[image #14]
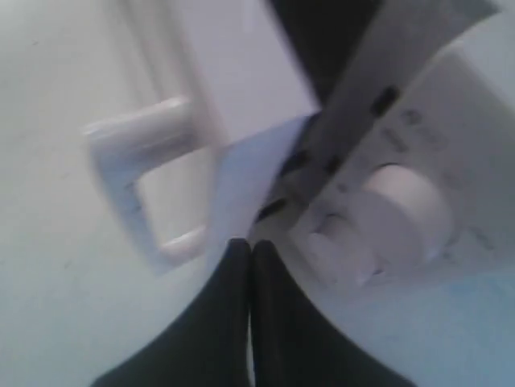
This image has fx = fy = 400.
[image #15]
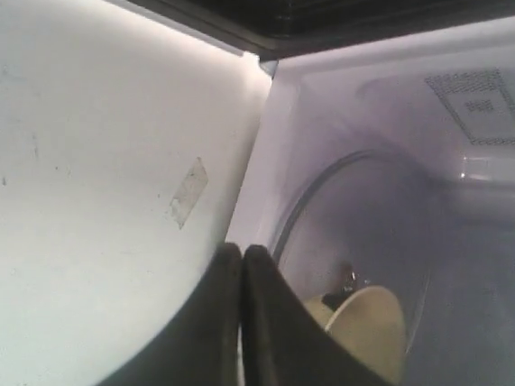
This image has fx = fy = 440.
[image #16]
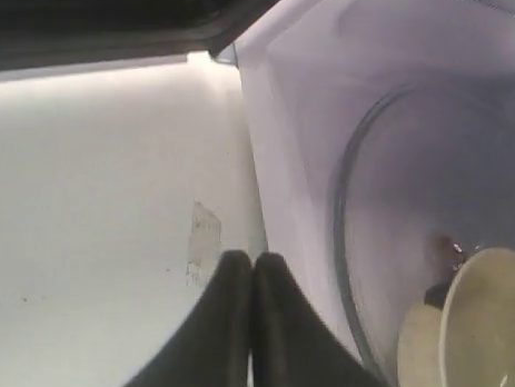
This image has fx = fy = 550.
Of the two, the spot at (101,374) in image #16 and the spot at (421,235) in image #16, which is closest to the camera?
spot at (101,374) in image #16
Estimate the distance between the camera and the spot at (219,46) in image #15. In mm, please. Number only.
345
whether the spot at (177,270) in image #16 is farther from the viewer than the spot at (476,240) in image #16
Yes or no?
no
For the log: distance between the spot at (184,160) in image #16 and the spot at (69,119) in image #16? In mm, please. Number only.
69
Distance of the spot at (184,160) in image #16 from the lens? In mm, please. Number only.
329
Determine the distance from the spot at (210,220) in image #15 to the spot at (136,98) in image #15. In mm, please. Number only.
105
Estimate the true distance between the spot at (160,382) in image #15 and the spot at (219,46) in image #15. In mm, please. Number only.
315
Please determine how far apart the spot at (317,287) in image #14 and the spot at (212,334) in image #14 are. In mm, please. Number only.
287
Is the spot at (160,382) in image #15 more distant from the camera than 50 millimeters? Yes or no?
yes
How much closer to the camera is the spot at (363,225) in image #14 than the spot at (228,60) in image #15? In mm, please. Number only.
176
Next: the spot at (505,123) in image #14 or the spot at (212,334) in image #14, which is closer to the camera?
spot at (212,334) in image #14
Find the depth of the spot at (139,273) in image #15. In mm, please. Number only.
295
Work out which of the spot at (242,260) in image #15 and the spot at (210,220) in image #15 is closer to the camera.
spot at (242,260) in image #15
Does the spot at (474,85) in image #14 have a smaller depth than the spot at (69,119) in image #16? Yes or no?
yes
